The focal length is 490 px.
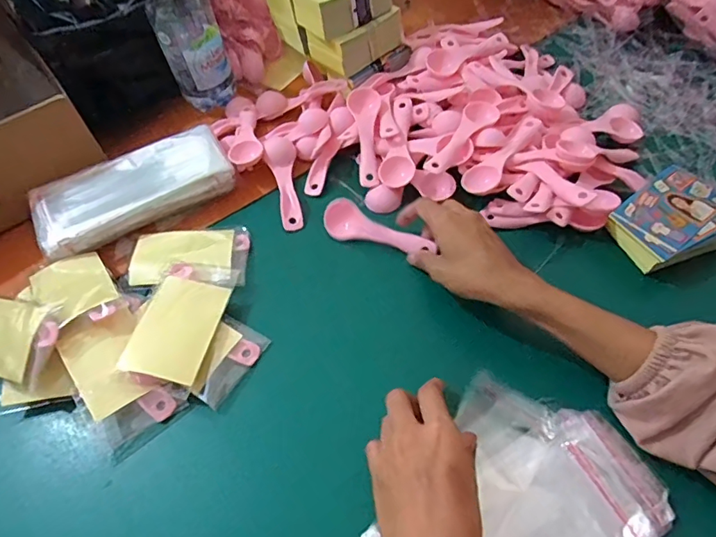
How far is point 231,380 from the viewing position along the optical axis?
1.322 feet

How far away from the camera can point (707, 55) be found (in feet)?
1.86

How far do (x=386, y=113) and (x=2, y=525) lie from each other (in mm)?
479

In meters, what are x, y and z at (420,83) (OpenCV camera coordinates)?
(0.069, -0.205, 0.544)

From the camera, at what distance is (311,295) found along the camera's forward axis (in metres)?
0.45

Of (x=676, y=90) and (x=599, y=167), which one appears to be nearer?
(x=599, y=167)

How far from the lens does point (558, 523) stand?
31.9 centimetres

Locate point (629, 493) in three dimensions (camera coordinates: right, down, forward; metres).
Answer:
(0.178, 0.147, 0.323)

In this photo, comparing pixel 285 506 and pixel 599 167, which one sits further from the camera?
pixel 599 167

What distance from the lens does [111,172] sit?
0.49 m

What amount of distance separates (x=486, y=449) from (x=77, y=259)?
1.306ft

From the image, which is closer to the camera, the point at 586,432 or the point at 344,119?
the point at 586,432

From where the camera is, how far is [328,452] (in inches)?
15.50

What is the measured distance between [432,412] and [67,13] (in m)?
0.57

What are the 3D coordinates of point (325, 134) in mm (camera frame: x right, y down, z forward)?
(-35, -144, 529)

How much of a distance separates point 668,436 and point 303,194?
1.222ft

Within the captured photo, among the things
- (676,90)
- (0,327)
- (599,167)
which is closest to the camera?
(0,327)

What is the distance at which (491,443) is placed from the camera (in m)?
0.36

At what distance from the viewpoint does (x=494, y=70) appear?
1.801 feet

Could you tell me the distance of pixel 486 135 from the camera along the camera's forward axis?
490 mm

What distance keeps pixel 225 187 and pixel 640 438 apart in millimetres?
415

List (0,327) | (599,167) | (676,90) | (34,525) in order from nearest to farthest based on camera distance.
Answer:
(34,525) → (0,327) → (599,167) → (676,90)

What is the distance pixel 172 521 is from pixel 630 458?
328 millimetres
